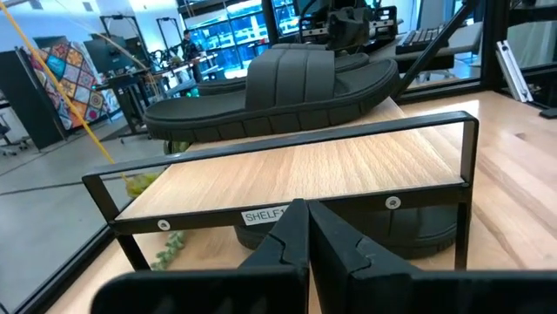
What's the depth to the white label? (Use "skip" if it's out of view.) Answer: 16.1 cm
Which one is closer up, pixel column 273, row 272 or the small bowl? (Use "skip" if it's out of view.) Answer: skip
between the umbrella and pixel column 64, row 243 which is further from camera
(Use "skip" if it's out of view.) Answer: skip
